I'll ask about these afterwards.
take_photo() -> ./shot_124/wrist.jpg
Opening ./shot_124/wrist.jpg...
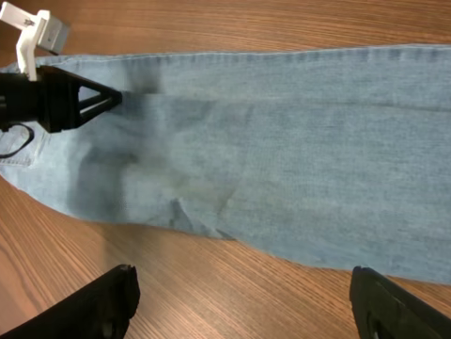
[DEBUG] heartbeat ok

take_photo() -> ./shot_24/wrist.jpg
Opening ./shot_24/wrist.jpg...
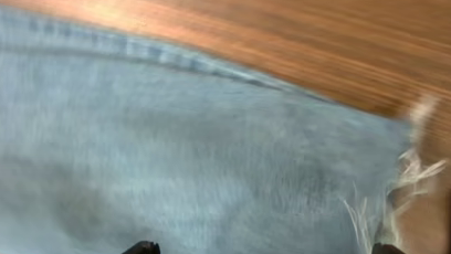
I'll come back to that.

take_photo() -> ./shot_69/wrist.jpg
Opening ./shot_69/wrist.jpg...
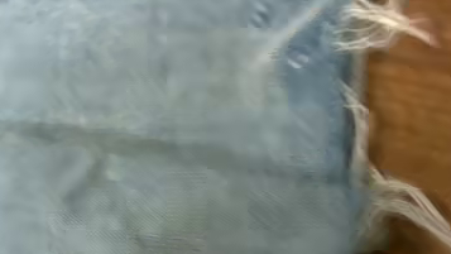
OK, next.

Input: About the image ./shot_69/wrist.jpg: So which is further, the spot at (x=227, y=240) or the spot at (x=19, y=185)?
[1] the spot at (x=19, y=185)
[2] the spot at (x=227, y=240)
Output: [1] the spot at (x=19, y=185)
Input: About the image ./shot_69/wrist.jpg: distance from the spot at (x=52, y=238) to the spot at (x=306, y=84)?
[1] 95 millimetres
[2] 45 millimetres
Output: [1] 95 millimetres
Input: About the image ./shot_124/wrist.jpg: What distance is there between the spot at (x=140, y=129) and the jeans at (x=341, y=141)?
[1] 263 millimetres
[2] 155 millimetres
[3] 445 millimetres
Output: [1] 263 millimetres
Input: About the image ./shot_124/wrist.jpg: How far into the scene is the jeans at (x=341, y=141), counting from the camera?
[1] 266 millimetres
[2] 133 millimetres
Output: [1] 266 millimetres
